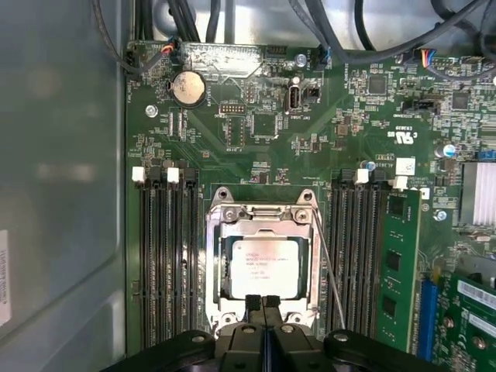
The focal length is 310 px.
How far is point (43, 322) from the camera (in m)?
0.12
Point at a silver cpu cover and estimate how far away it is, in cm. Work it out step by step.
Location: (262, 246)
Endpoints: (206, 258), (320, 260)
Size in the image = √((320 - 206)² + (260 - 258)²) = 114 px
Real size ≈ 7.6 cm
Distance from the camera = focal length × real size / size in the image = 310 × 7.6 / 114 = 20.7 cm
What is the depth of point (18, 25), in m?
0.10
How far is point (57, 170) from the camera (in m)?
0.12
